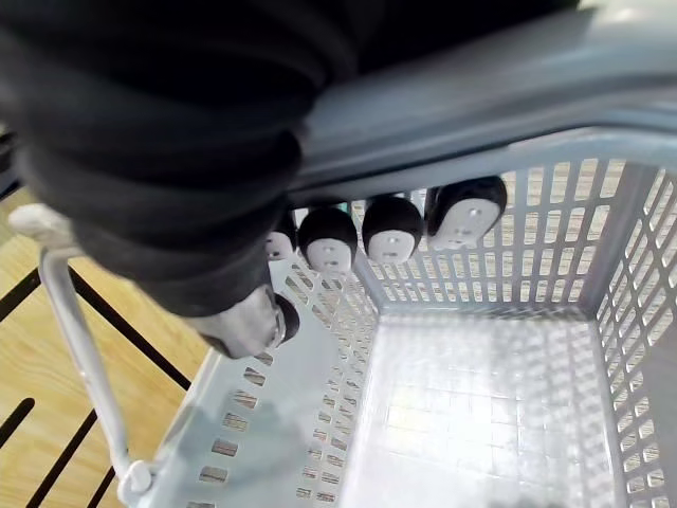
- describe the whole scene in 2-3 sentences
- A black robotic hand with pale grey fingertips is at the rim of a light grey plastic basket with perforated sides. No objects are visible on the basket's floor, which has bright light reflecting off it. On the left there's a light wood-coloured surface with dark slots or stripes, and a thin white bar running down to a joint by the basket.
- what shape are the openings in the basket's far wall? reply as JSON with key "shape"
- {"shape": "rectangular"}
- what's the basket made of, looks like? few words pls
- Light grey plastic
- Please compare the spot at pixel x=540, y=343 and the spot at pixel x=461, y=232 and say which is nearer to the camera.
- the spot at pixel x=461, y=232
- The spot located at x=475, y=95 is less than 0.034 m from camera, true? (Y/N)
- N
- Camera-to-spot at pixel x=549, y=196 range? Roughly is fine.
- 0.21 m
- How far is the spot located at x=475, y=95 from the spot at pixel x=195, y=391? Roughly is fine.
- 0.17 m
